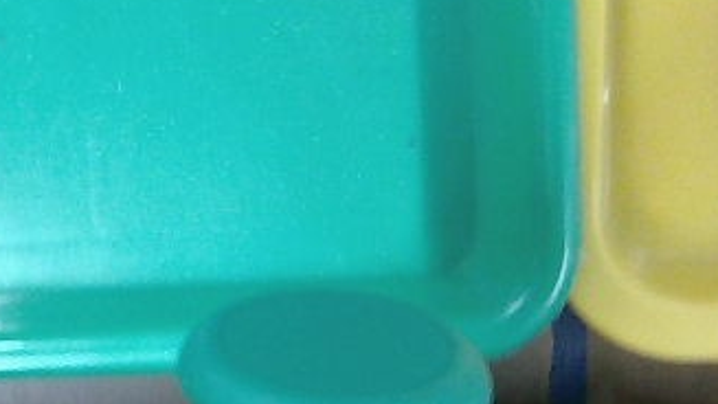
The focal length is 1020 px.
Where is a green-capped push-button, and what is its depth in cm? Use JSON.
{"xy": [345, 380], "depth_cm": 11.7}
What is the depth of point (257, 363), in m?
0.122
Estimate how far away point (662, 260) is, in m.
0.262
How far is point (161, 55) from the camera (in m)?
0.270
